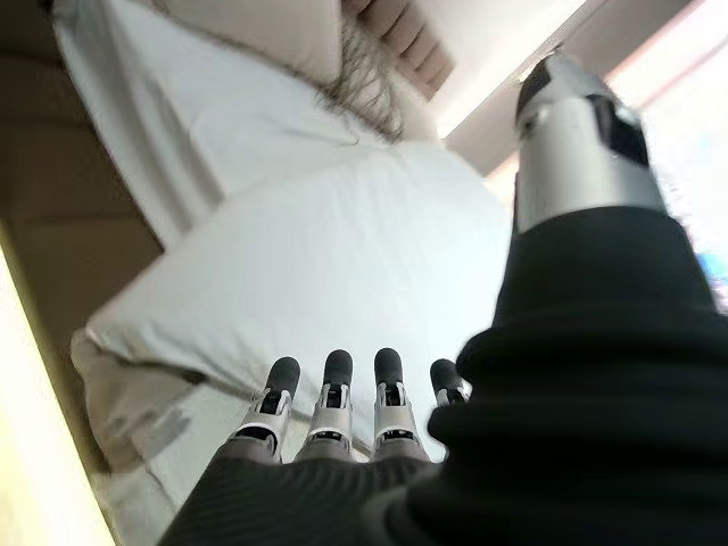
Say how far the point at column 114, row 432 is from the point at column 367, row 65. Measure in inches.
About 46.8 inches.
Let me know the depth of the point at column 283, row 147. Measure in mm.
About 674 millimeters.
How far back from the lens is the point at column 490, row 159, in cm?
About 272.5 centimeters.
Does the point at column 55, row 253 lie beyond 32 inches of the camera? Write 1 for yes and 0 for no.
0
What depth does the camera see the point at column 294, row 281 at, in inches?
About 15.6 inches.
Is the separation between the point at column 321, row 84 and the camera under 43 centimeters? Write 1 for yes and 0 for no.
0
